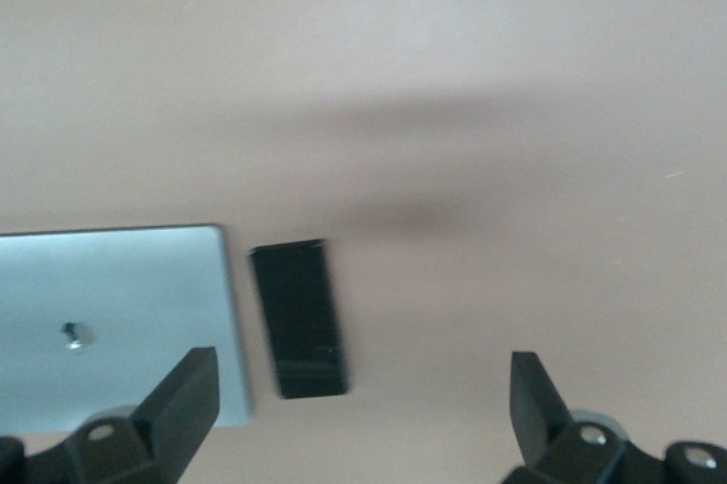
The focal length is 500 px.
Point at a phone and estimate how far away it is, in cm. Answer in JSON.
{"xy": [299, 317], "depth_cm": 47.1}
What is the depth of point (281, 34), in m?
0.420
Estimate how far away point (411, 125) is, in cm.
43.4
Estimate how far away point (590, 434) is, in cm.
10.3
